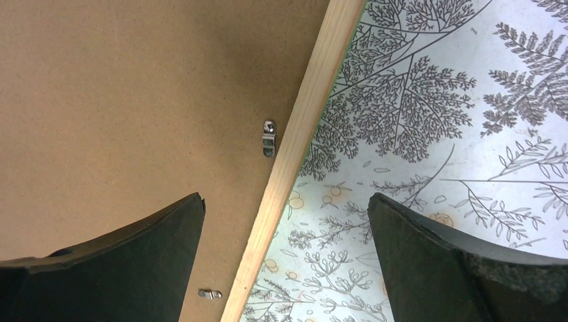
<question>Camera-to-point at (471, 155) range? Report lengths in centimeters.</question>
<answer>16.0</answer>
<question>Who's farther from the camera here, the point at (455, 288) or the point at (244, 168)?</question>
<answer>point at (244, 168)</answer>
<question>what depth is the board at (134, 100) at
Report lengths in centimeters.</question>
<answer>19.5</answer>
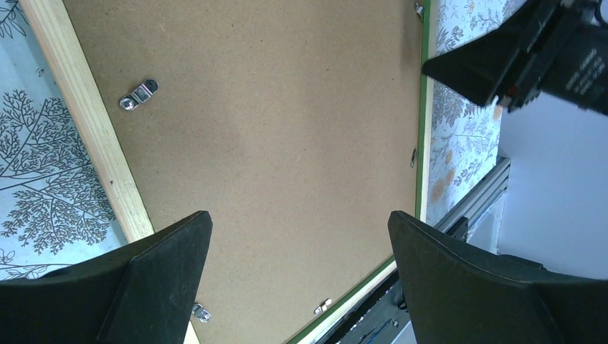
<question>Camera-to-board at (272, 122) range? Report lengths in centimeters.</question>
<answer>23.8</answer>
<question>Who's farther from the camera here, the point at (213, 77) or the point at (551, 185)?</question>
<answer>point at (551, 185)</answer>
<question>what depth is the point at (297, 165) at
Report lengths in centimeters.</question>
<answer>26.7</answer>
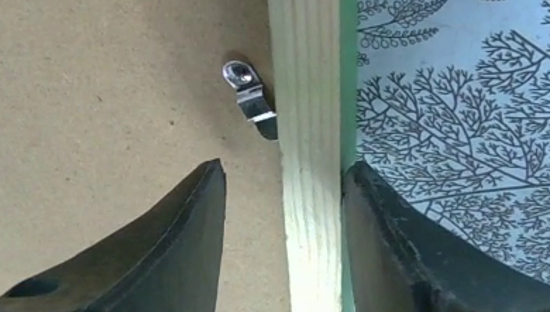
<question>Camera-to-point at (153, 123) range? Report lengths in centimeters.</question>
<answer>17.7</answer>
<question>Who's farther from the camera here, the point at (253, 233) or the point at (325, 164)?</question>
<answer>point at (253, 233)</answer>
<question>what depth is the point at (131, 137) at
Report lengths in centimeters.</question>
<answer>18.2</answer>
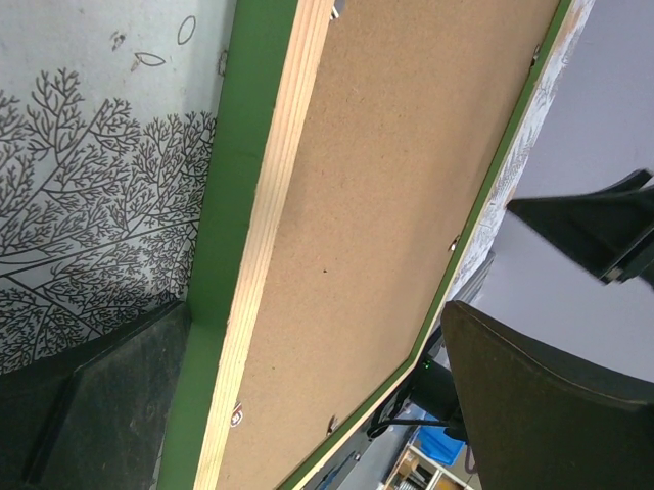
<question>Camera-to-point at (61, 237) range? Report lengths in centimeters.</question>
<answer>10.3</answer>
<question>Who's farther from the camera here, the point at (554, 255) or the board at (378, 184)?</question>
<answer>point at (554, 255)</answer>
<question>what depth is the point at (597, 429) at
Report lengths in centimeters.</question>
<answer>6.6</answer>
